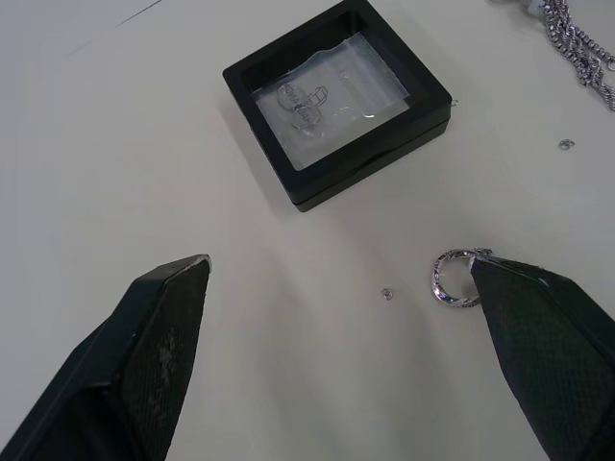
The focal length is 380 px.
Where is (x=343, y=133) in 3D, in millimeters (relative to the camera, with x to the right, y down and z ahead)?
(14, -40, 157)

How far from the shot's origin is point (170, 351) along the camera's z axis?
0.072m

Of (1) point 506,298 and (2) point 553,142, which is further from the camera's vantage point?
(2) point 553,142

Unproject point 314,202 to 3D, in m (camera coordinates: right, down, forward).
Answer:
(0.002, -0.011, 0.148)

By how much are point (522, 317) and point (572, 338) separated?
14 mm

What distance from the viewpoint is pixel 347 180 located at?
146 mm

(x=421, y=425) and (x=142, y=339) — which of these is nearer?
(x=142, y=339)

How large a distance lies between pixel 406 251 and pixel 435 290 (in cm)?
1.7

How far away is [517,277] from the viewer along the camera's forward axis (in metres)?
0.079

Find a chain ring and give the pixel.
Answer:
[452,278]

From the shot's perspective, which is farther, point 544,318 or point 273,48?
point 273,48

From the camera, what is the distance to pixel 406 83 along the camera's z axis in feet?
0.484

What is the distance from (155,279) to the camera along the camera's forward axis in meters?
0.075

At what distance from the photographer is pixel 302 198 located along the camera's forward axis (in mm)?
141

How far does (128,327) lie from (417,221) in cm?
10.7

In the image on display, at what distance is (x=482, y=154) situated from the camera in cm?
14.4

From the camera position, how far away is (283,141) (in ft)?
0.521
